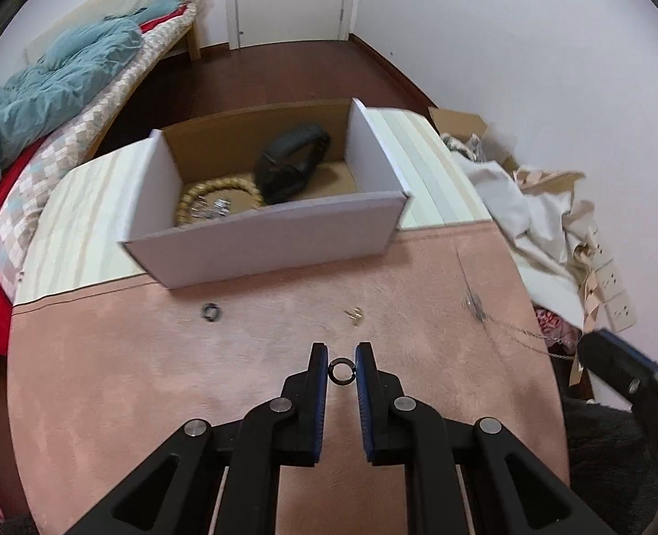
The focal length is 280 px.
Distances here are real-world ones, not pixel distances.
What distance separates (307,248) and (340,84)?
144.1 centimetres

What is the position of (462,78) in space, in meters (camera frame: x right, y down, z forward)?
(0.523, -0.768, 0.838)

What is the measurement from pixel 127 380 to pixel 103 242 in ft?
0.47

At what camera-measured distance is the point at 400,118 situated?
32.8 centimetres

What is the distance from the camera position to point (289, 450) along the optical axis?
0.07 metres

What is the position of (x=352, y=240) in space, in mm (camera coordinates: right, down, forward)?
(16, -19, 194)

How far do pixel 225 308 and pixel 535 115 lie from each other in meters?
0.94

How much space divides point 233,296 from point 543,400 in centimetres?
27.2

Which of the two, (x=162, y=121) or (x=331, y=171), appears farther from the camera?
(x=162, y=121)

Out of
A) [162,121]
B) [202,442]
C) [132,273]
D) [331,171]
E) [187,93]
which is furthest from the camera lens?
[187,93]

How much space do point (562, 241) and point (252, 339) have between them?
0.72m

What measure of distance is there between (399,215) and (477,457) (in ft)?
0.49

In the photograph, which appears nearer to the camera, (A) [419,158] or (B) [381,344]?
(B) [381,344]

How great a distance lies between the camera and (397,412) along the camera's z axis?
73 millimetres

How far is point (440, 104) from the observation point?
1040mm

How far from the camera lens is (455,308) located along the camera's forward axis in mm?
204

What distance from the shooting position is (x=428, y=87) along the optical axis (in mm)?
1074

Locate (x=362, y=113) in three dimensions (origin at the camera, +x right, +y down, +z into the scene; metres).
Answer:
(0.026, -0.126, 0.201)

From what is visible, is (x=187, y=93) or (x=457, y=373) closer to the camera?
(x=457, y=373)

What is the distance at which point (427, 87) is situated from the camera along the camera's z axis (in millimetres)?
1086

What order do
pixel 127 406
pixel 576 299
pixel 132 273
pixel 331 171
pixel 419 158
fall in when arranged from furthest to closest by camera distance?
pixel 576 299 > pixel 419 158 > pixel 331 171 > pixel 132 273 > pixel 127 406

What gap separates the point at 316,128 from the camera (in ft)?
0.69

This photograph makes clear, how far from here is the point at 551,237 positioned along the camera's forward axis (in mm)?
504
